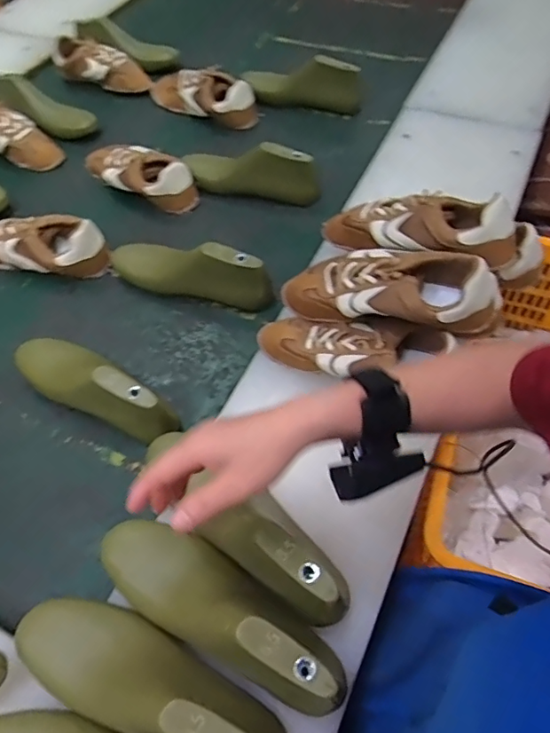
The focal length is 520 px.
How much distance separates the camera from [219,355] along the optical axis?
73.1 cm

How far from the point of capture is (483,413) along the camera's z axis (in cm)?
38.9

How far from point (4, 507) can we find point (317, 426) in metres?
0.461

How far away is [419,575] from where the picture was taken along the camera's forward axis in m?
0.573

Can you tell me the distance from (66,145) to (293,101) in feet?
1.557

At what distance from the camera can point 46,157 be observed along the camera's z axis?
1.016 metres

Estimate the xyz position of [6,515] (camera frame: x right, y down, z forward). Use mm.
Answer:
(-319, 177, 621)

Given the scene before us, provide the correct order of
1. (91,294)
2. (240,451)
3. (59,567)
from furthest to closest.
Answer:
1. (91,294)
2. (59,567)
3. (240,451)

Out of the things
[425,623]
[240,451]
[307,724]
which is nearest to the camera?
[240,451]

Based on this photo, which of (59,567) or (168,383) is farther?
(168,383)

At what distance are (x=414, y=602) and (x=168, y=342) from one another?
0.459 meters

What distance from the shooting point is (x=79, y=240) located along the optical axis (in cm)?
78.3

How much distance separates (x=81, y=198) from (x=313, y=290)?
0.657 m

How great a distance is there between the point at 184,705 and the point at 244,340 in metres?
0.463

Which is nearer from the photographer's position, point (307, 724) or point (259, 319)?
point (307, 724)

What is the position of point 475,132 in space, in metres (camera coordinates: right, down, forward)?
(0.349, -0.407, 0.910)

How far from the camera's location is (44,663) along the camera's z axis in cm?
45.8

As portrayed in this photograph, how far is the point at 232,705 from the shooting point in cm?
42.4

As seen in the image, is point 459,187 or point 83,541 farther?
point 459,187

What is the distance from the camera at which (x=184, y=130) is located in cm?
117.1

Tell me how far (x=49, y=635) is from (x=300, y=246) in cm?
67.5

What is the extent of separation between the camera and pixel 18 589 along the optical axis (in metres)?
0.571

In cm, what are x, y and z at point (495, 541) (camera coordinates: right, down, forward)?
(38.5, 30.6, 91.2)
